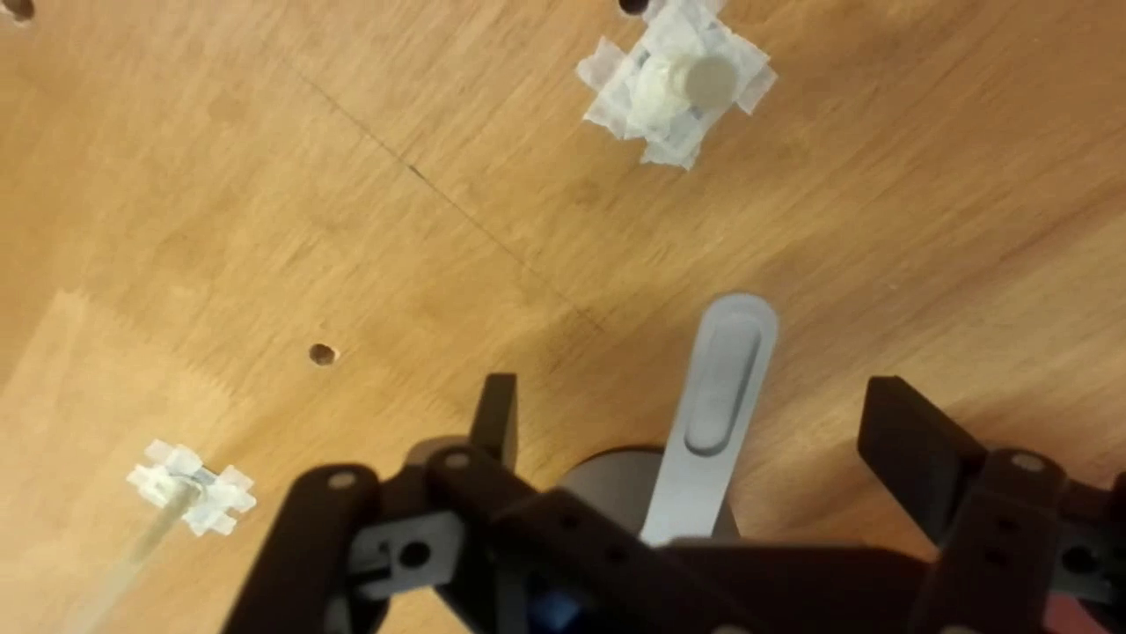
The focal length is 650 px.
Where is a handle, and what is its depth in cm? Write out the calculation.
Position in the image: (716, 397)
Opposite edges: (675, 412), (746, 433)
Size in the image = sqrt((746 - 675)^2 + (433 - 412)^2) = 74 px
Physical size: about 1.9 cm
Distance = focal length * physical size / size in the image = 650 * 1.9 / 74 = 16.7 cm
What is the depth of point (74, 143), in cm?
20.4
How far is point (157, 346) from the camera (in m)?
0.24
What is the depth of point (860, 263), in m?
0.20
